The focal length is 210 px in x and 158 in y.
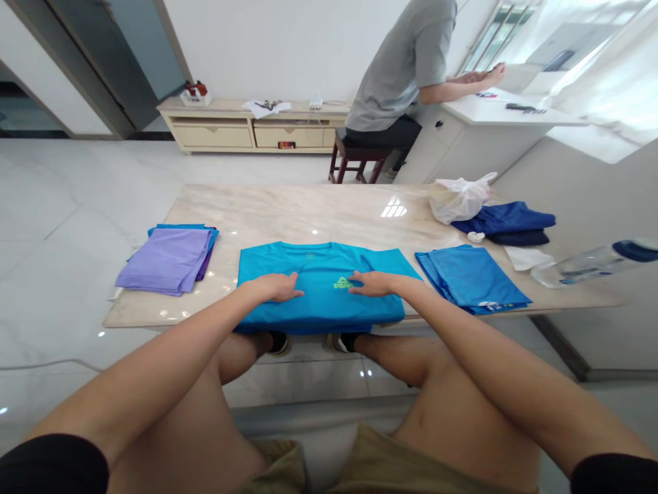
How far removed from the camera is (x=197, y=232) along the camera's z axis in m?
0.575

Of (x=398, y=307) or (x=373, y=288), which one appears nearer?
(x=373, y=288)

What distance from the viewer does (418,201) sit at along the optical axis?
2.904ft

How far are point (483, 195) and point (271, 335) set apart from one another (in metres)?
0.882

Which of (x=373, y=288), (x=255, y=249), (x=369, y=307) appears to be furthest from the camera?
(x=255, y=249)

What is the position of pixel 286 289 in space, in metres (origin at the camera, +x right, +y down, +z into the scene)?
(-0.083, 0.110, 0.406)

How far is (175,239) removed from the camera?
21.81 inches

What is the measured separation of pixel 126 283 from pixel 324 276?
49.9 cm

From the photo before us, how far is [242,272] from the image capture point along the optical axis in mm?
555

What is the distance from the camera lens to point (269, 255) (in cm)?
60.6

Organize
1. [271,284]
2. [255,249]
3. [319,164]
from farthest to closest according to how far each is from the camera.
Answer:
[319,164], [255,249], [271,284]

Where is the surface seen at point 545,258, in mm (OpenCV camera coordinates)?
(625, 46, 689)

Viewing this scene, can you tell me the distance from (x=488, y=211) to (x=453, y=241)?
20.3 cm

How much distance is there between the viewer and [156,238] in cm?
55.7

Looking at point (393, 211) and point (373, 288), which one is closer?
point (373, 288)

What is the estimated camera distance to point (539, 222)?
29.66 inches

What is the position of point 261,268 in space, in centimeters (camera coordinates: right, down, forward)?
(-18.7, 8.0, 56.9)

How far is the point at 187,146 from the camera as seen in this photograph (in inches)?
67.92

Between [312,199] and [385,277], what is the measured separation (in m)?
0.539

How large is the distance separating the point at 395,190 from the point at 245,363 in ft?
3.124

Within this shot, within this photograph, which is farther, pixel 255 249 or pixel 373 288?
pixel 255 249

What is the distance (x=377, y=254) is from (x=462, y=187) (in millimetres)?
402

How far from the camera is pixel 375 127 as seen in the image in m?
1.102
